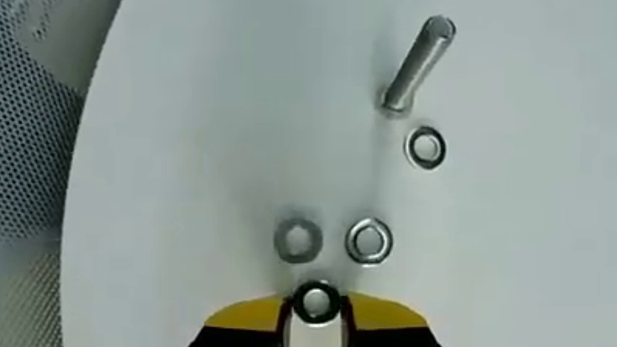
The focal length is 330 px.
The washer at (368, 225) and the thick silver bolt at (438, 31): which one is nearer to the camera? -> thick silver bolt
